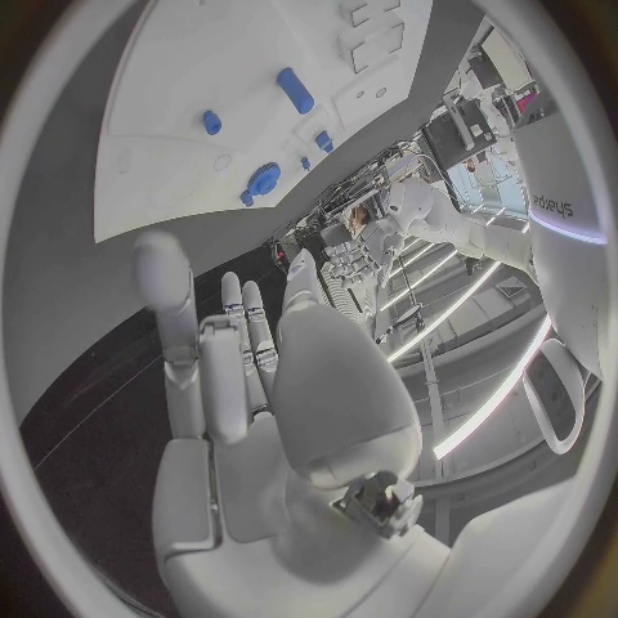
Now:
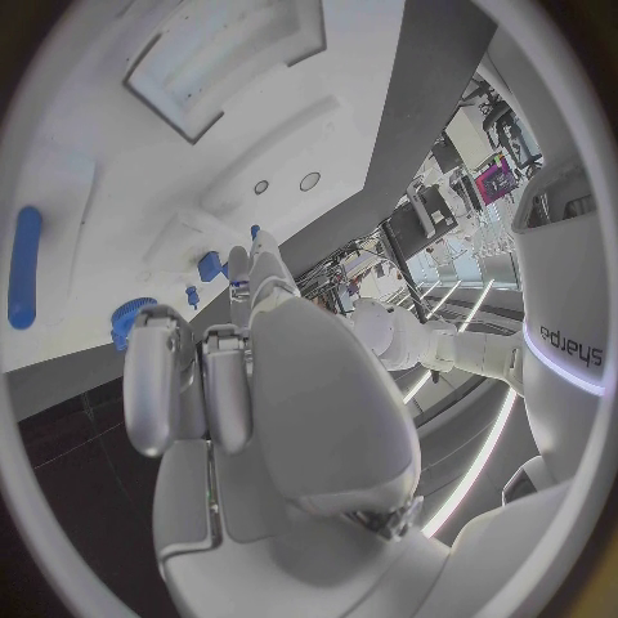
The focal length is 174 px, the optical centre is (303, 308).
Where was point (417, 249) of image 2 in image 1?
[457, 159]
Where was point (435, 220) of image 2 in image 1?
[474, 134]
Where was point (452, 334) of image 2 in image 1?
[482, 224]
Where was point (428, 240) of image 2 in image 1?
[467, 152]
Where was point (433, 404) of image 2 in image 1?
[467, 331]
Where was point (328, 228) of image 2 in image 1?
[381, 127]
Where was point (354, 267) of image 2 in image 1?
[397, 170]
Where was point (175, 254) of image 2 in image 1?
[309, 127]
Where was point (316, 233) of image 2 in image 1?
[373, 130]
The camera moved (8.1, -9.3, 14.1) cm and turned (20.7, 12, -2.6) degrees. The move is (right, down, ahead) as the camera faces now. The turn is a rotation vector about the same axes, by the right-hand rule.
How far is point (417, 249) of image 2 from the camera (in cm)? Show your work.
In image 1: (457, 159)
Lens distortion: too large to triangulate
Depth by eye: about 109.3 cm
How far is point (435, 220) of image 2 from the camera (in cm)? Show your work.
In image 1: (474, 134)
Lens distortion: too large to triangulate
Depth by eye: about 102.6 cm
